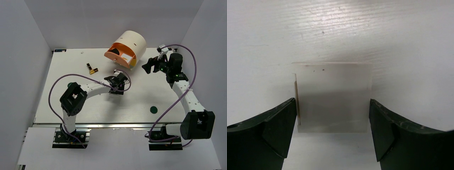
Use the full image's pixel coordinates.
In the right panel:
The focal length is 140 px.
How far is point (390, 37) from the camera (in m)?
0.150
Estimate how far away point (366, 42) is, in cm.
15.3
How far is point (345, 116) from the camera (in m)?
0.148
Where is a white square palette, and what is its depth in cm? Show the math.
Position in the image: (333, 79)
Endpoints: (298, 97), (370, 97)
Size in the image = 370 − 298 = 72 px
Real size ≈ 7.4 cm
Distance from the camera = focal length × real size ÷ size in the image = 140 × 7.4 ÷ 72 = 14.4 cm
